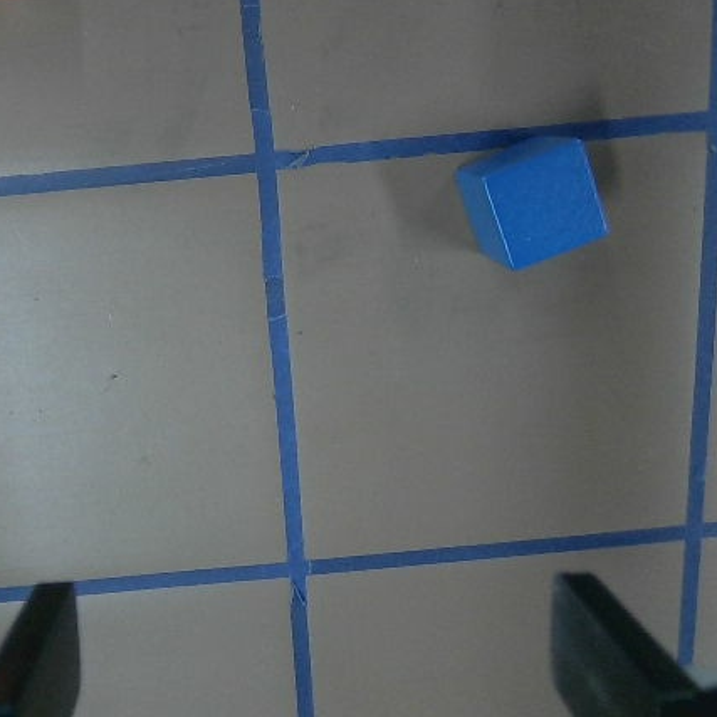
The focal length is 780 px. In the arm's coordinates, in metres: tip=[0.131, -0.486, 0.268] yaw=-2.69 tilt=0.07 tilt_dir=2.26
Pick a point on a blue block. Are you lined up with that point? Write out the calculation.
Blue block: at (534, 209)
Where the gripper would land: (266, 331)
Offset right in the image ≈ 0.125 m
Offset up in the image ≈ 0.066 m
Image right, in the arm's axes = (cos(yaw), sin(yaw)) = (cos(-2.69), sin(-2.69)) = (-0.900, -0.436)
Image up, in the arm's axes = (-sin(yaw), cos(yaw)) = (0.436, -0.900)
Move = offset right × image right + offset up × image up = 0.125 × (-0.900, -0.436) + 0.066 × (0.436, -0.900) = (-0.084, -0.114) m
New position = tip + move = (0.131, -0.486) + (-0.084, -0.114) = (0.047, -0.600) m
Distance to move = √((-0.084)² + (-0.114)²) = 0.142 m
Lined up (within 0.02 m)? 0.142 ≥ 0.02, so no
